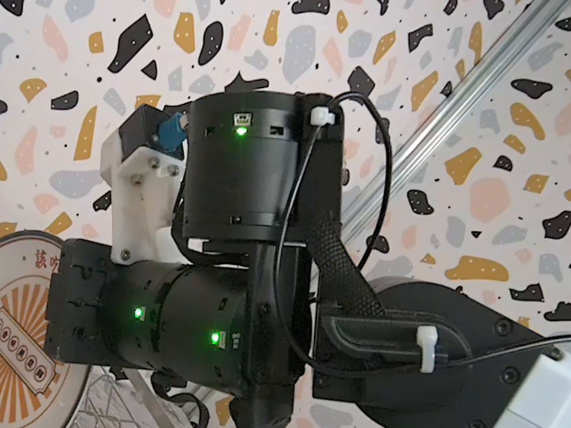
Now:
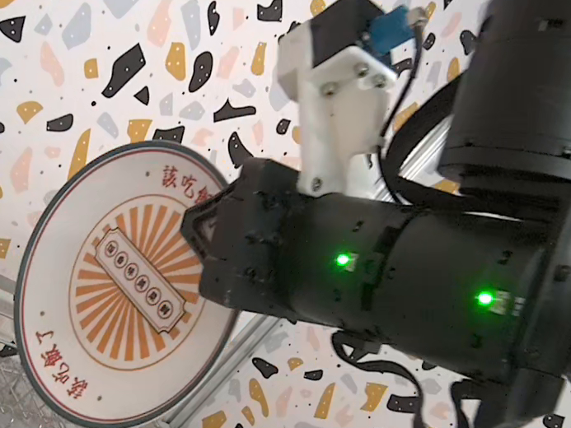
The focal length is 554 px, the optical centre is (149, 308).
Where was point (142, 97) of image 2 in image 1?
[149, 72]
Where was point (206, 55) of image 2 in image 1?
[216, 25]
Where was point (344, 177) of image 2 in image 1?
moved
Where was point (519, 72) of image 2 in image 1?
moved
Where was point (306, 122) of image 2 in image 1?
moved
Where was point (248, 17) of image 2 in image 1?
out of view
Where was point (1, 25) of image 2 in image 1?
out of view
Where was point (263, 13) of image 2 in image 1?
out of view
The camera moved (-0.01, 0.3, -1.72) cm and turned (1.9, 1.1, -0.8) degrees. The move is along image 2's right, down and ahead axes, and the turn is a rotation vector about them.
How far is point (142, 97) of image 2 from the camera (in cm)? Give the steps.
In image 1: (149, 72)
Lens distortion: small, but non-square pixels can throw off triangulation
Estimated depth ≈ 60.8 cm
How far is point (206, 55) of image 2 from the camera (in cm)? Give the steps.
In image 1: (216, 25)
Lens distortion: small, but non-square pixels can throw off triangulation
Estimated depth ≈ 61.7 cm
